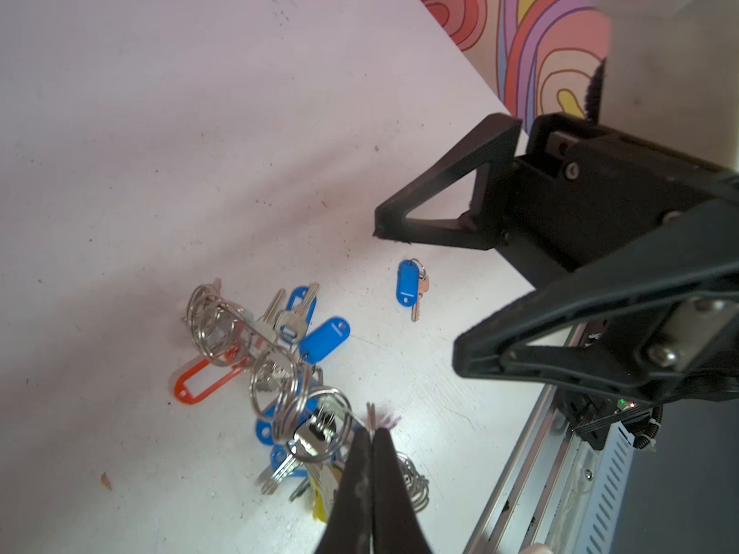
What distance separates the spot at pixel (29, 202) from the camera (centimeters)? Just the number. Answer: 21.3
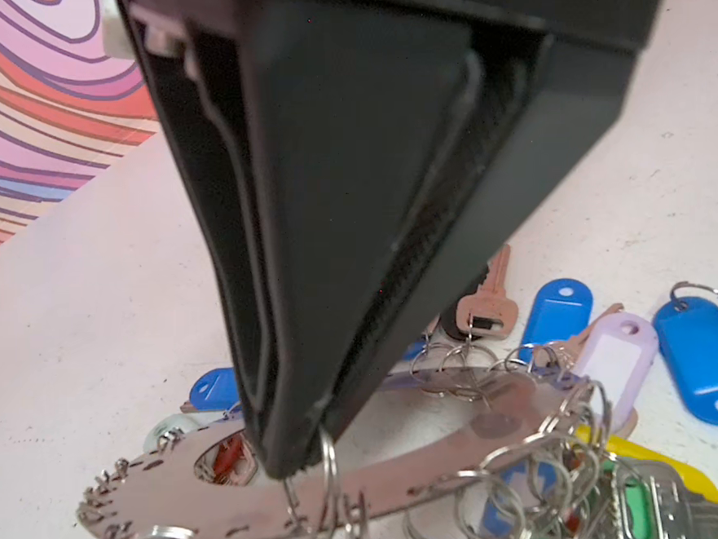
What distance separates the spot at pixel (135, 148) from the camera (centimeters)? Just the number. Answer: 55.6
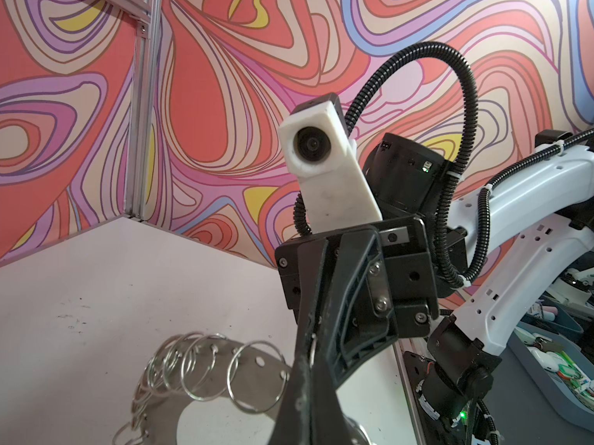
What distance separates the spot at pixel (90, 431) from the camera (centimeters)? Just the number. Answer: 29.2
